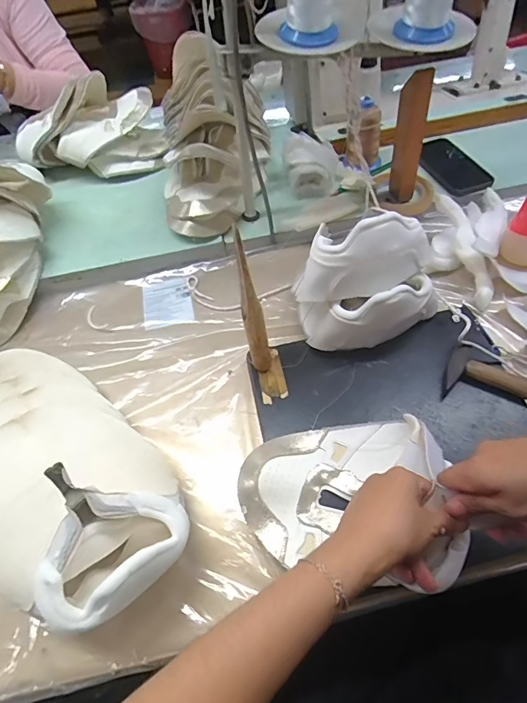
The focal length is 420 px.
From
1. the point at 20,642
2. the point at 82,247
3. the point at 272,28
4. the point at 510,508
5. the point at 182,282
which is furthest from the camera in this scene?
the point at 82,247

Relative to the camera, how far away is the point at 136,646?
0.396 meters

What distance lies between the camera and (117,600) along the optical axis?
1.158ft

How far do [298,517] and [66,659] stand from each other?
0.254 meters

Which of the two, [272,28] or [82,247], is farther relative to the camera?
[82,247]

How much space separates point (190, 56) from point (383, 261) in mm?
523

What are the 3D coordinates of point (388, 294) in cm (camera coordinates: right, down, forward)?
(14.4, -6.5, 47.9)

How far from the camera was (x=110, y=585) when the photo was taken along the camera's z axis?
34.8 centimetres

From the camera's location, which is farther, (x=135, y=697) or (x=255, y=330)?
(x=255, y=330)

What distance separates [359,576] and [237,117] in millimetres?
580

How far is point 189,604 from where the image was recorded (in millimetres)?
408

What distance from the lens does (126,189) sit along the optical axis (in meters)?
0.837

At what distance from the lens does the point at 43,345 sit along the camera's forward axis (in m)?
0.618

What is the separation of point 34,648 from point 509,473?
0.457 meters

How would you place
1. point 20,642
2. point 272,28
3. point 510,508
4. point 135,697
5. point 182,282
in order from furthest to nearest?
point 182,282 > point 272,28 > point 20,642 > point 510,508 > point 135,697

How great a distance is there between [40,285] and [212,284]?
10.46 inches

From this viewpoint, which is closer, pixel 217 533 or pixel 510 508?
pixel 510 508

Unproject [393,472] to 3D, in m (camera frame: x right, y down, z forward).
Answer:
(0.108, 0.101, 0.340)

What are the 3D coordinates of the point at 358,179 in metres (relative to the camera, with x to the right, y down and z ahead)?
(0.162, -0.290, 0.718)

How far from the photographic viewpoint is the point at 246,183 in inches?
26.57

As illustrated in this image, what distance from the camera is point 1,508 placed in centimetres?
39.0

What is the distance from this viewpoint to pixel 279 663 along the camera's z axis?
0.231 m

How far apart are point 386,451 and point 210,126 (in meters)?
0.596
